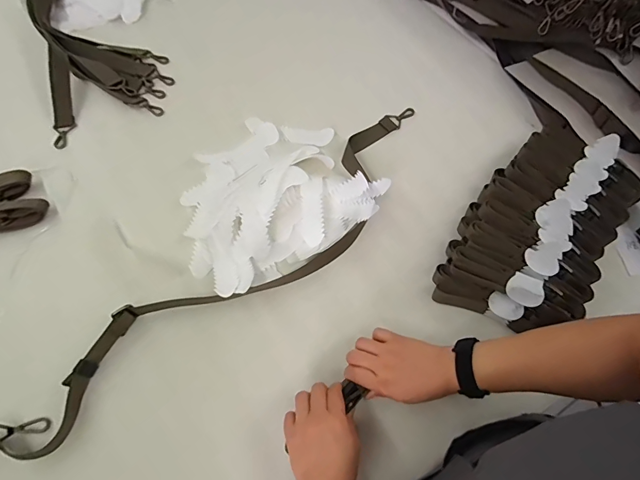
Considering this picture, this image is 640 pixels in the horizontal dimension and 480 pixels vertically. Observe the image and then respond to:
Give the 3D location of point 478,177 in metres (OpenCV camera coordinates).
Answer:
(0.299, -0.117, 0.718)

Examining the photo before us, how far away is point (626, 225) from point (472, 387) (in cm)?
45.9

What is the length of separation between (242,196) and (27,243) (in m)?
0.357

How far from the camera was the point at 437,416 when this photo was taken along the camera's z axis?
0.512 m

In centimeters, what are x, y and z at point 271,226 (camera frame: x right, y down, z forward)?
(-8.1, -2.4, 69.3)

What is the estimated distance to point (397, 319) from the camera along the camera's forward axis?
1.985 feet

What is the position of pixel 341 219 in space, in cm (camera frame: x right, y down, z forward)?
(4.0, -3.6, 67.6)

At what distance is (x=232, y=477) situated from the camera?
1.729 feet

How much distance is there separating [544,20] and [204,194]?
0.771 m

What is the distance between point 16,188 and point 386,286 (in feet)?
2.192

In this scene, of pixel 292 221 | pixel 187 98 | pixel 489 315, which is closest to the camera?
pixel 489 315

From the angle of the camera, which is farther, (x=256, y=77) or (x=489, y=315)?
(x=256, y=77)

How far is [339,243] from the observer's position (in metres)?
0.647

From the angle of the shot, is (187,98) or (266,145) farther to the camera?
(187,98)

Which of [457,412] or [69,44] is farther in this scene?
[69,44]

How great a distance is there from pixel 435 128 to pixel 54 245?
0.731 m

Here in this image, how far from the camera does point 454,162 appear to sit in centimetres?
75.2

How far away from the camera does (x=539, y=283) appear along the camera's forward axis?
0.536m

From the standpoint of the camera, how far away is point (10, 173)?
2.526 ft

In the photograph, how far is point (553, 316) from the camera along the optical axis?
53.3 cm

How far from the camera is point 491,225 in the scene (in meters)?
0.572

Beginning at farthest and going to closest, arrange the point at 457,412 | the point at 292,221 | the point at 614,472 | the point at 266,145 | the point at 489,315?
the point at 266,145
the point at 292,221
the point at 489,315
the point at 457,412
the point at 614,472

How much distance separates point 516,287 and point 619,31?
0.543 metres
